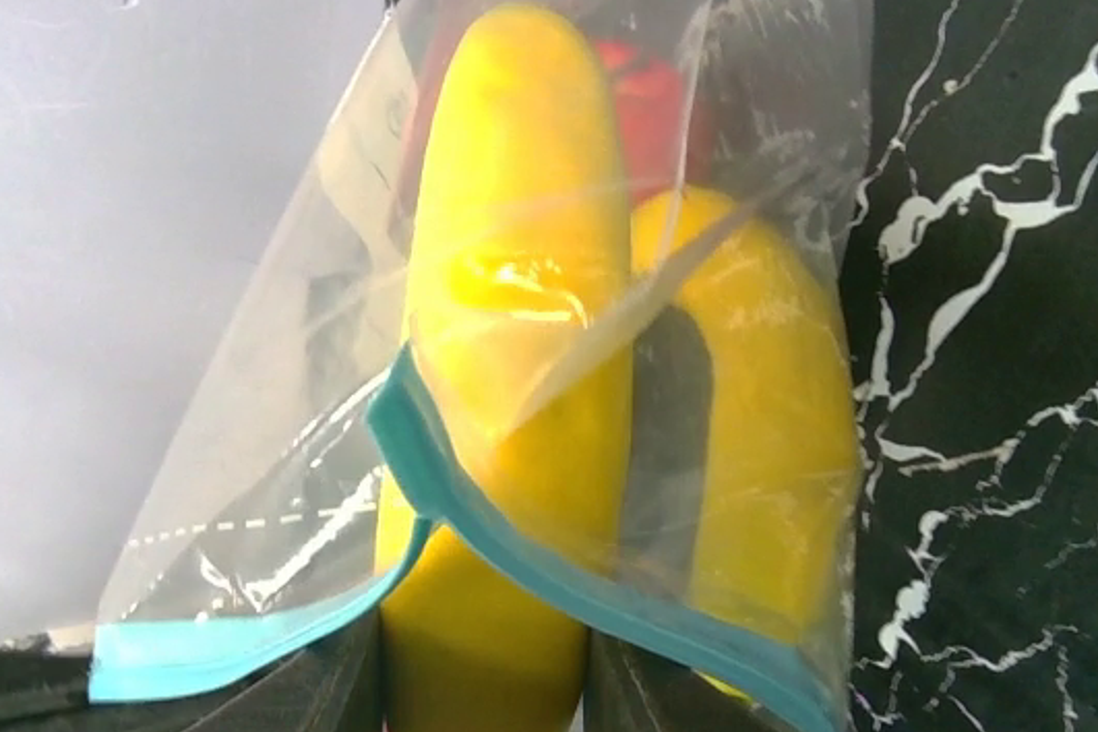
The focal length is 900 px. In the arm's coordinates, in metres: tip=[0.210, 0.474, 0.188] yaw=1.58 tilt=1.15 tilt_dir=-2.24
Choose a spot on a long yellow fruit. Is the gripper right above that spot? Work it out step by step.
Long yellow fruit: at (522, 209)
Spot straight below the gripper: (1051, 470)
Error right in the picture ≈ 0.000 m
Error up in the picture ≈ 0.062 m
Picture right, in the arm's axes = (cos(yaw), sin(yaw)) = (cos(1.58), sin(1.58)) = (-0.009, 1.000)
Picture up, in the arm's axes = (-sin(yaw), cos(yaw)) = (-1.000, -0.009)
Move = error right * picture right + error up * picture up = 0.000 * (-0.009, 1.000) + 0.062 * (-1.000, -0.009) = (-0.062, -0.001) m
New position = tip + move = (0.210, 0.474) + (-0.062, -0.001) = (0.148, 0.473) m
Distance to move = sqrt((-0.062)^2 + (-0.001)^2) = 0.062 m
Lined up (within 0.02 m)? 0.062 >= 0.02, so no
